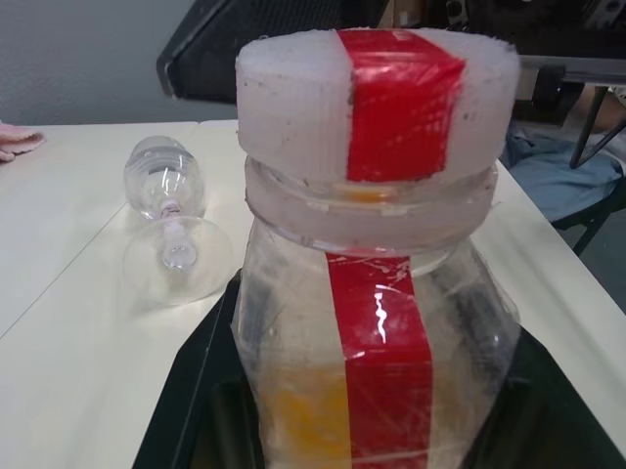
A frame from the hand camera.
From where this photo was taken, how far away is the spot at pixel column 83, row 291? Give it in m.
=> Estimated at 0.291 m.
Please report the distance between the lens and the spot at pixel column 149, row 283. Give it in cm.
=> About 29.3 cm.
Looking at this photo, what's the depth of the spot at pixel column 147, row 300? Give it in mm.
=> 279 mm.
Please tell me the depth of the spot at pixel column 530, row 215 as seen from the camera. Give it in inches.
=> About 13.9 in.
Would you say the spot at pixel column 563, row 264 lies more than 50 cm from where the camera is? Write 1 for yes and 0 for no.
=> 0
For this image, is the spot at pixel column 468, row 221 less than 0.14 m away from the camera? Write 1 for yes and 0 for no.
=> 1
